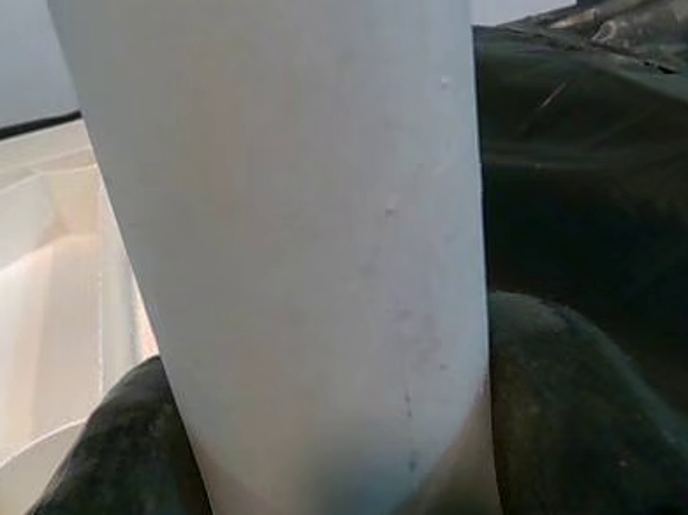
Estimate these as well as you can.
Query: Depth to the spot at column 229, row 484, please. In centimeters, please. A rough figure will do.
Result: I'd say 7 cm.
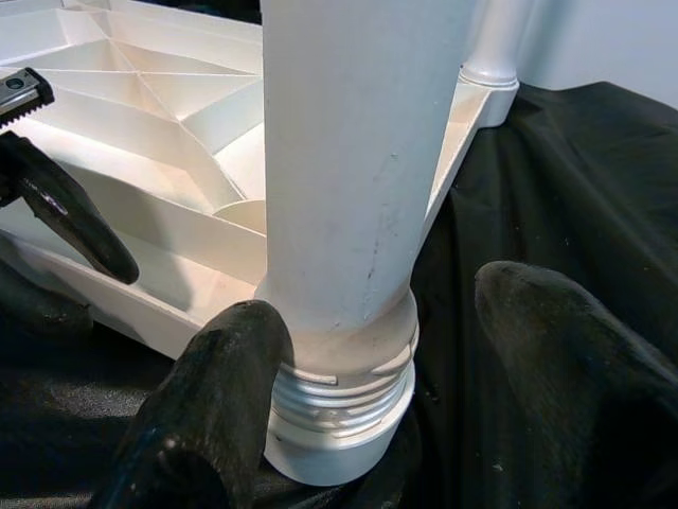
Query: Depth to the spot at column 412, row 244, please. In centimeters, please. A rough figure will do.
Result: I'd say 10 cm.
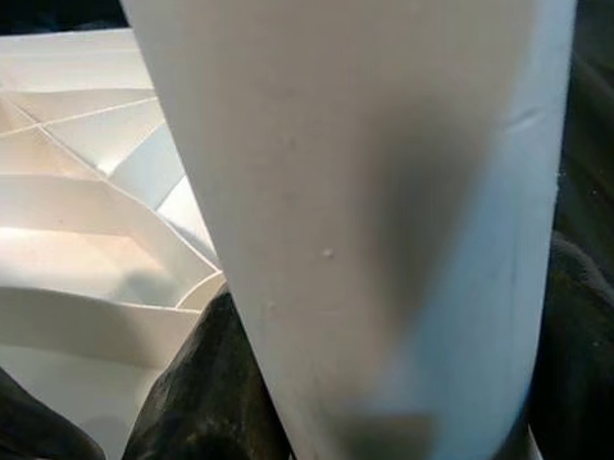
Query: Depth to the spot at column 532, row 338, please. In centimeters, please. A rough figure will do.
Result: I'd say 6 cm.
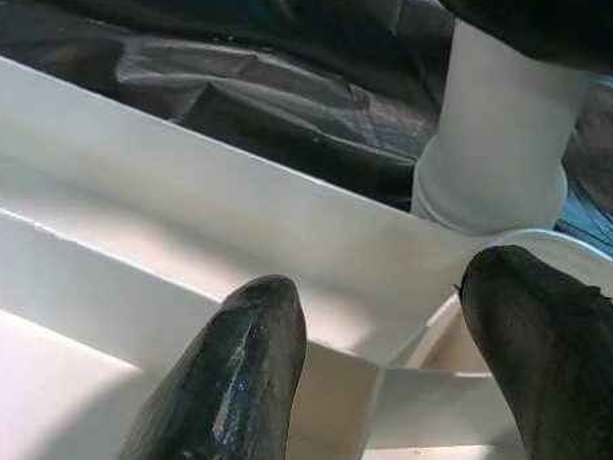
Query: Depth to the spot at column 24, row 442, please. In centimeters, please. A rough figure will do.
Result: I'd say 12 cm.
